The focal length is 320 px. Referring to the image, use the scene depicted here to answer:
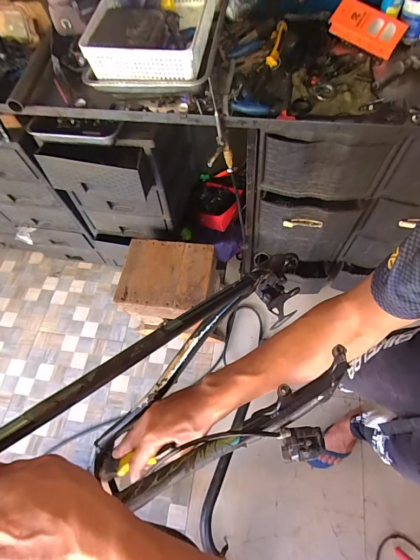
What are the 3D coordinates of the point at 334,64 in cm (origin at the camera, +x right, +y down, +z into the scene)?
(31.6, -54.6, 76.3)

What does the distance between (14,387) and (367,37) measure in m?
1.708

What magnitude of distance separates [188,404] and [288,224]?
0.684 meters

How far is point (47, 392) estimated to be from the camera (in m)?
1.345

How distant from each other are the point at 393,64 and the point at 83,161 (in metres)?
0.840

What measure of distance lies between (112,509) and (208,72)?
80.2cm

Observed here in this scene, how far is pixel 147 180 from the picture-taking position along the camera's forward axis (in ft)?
3.219

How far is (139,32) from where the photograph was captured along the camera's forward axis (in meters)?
0.667

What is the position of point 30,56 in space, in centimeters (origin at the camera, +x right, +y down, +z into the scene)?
(-48.7, -61.0, 85.8)

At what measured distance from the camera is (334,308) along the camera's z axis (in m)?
0.410

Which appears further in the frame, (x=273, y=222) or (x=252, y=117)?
(x=273, y=222)

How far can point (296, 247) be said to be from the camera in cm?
119.4

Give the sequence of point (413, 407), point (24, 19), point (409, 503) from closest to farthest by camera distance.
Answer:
1. point (413, 407)
2. point (24, 19)
3. point (409, 503)

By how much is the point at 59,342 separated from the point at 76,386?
1.231 m

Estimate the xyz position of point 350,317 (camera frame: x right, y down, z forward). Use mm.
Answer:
(180, 47, 399)

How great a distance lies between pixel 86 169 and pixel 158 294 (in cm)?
42.8

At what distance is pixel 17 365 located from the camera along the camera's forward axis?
1.397 metres

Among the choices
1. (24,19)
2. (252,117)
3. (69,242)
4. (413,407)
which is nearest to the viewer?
(413,407)

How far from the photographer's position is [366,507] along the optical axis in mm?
1082

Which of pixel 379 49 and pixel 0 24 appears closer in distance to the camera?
pixel 379 49

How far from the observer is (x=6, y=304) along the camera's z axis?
1524 mm

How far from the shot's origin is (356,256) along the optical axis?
1.170 m

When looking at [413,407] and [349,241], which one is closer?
[413,407]
